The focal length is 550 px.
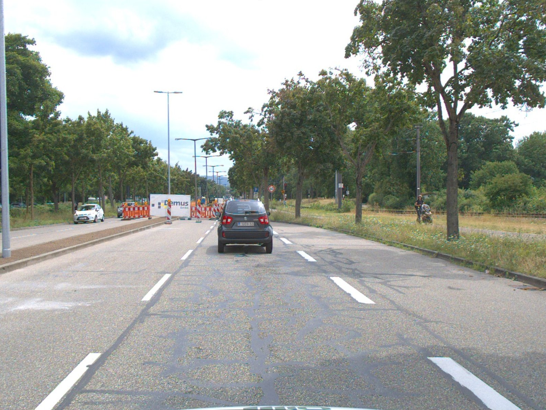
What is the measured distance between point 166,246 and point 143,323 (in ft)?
39.8

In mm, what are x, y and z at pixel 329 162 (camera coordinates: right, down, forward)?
(4129, -2983, 40533)

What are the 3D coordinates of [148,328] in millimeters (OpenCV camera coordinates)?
(-1496, 1415, 6601)

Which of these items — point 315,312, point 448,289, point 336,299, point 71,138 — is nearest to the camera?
point 315,312

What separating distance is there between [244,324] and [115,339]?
163 cm

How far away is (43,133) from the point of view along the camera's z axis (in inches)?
1578

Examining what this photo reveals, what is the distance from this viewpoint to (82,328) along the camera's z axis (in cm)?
666

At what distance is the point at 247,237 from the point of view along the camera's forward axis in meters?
15.6

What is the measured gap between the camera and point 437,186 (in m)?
70.3

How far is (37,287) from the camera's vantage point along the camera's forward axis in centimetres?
967

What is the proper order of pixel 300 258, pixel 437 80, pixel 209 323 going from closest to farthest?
1. pixel 209 323
2. pixel 300 258
3. pixel 437 80

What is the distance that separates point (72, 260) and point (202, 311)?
7.71 m

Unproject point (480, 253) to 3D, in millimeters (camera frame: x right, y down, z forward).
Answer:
(5407, 1187, 14520)

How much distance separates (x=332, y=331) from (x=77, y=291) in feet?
15.5

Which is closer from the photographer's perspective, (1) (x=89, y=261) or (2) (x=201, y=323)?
(2) (x=201, y=323)

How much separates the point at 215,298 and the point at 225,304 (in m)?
0.55

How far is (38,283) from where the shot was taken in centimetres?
1015

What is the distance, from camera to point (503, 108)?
65.6 feet

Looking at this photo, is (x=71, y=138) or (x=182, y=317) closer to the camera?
(x=182, y=317)

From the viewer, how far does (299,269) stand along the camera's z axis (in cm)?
1269

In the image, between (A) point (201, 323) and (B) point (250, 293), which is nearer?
(A) point (201, 323)

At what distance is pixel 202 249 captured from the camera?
57.4 ft

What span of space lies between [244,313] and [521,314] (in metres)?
3.92
